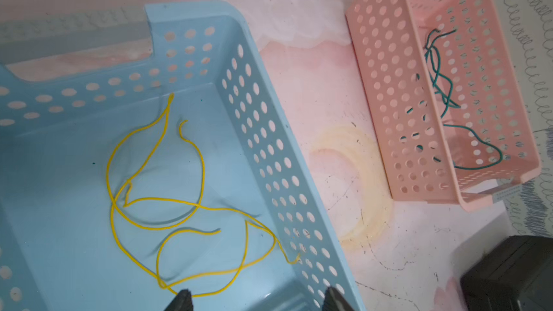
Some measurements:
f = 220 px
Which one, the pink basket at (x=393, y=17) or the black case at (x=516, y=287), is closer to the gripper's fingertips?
The pink basket.

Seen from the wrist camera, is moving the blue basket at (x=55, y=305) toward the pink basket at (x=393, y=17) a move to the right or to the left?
Right.

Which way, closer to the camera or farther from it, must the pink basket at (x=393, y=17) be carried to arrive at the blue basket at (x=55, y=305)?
Closer.

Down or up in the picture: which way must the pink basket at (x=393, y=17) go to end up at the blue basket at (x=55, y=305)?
Down.

